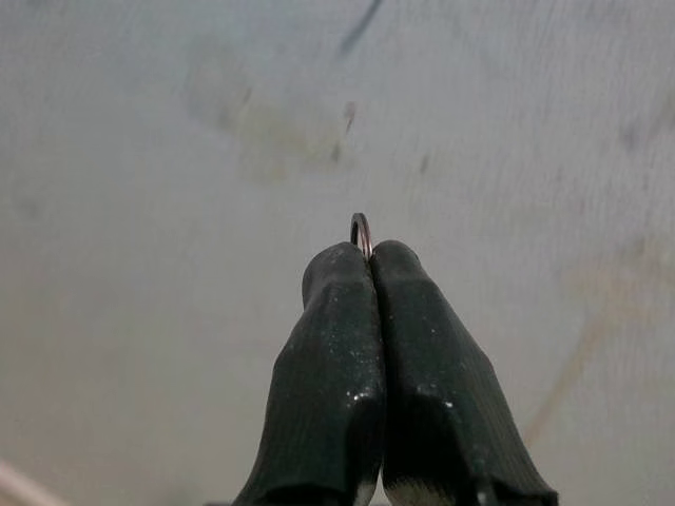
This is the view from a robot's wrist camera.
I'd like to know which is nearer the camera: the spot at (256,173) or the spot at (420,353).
The spot at (420,353)
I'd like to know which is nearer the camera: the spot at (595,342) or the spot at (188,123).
The spot at (595,342)
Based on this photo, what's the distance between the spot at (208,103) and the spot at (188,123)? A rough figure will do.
22 millimetres
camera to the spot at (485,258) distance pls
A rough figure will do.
252 millimetres
